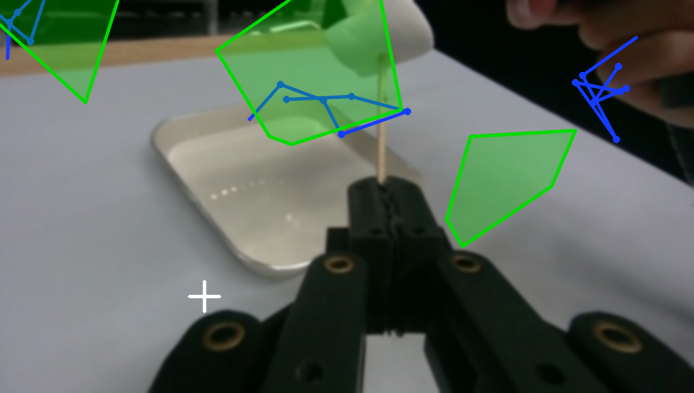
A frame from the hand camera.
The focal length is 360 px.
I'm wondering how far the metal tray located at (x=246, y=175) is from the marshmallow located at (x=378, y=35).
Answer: approximately 0.136 meters
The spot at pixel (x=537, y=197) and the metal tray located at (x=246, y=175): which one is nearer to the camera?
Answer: the metal tray located at (x=246, y=175)
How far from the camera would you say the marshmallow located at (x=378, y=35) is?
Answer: approximately 0.153 meters
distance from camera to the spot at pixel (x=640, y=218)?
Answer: approximately 0.339 meters
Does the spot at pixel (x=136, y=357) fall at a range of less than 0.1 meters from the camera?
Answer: no
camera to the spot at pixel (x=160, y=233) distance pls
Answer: approximately 0.198 meters
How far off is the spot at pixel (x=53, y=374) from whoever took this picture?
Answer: approximately 0.139 meters
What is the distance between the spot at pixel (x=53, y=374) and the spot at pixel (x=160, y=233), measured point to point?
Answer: approximately 0.078 meters
